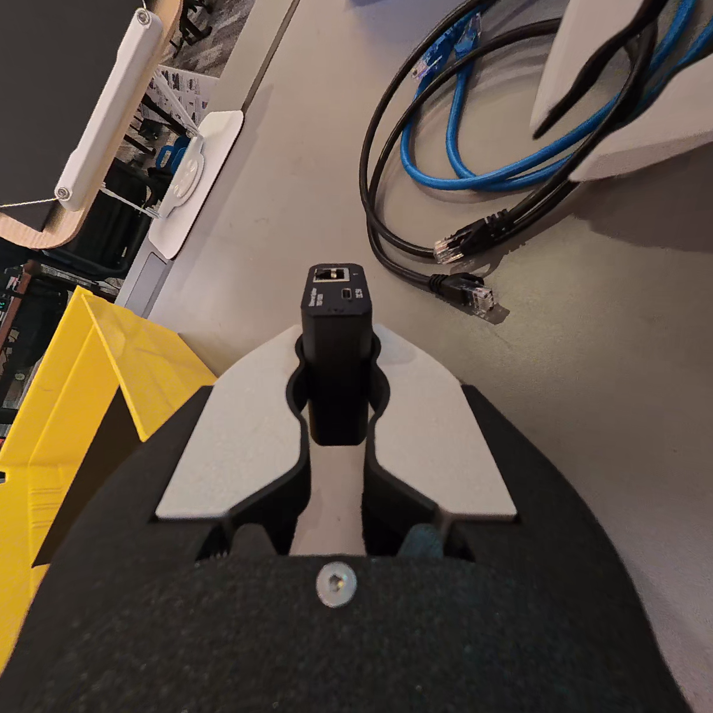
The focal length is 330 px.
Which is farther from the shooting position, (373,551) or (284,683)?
(373,551)

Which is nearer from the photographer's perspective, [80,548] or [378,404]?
[80,548]

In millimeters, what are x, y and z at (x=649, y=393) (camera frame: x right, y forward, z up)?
(111, 132, -14)

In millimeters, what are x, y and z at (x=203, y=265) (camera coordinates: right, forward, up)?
(-187, 395, 112)

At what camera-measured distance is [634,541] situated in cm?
12.4

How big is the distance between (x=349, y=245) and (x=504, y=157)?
0.111m

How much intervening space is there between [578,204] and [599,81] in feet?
0.224

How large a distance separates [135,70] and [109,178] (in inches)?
55.10

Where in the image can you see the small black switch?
(337,300)

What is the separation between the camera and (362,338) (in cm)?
9.8

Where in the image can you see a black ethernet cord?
(374, 198)

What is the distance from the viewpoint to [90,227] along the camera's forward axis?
135.1 centimetres

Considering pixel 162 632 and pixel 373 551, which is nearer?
pixel 162 632

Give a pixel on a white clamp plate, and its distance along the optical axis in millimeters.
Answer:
(203,164), 465 millimeters

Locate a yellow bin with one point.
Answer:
[88, 386]

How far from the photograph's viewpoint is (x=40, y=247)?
1.157ft

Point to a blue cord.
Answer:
[482,181]

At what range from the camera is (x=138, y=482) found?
0.216 ft

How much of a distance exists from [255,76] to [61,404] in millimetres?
486

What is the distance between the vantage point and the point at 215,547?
0.198ft

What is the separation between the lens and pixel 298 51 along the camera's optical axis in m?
0.388

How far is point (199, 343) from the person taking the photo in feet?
1.154
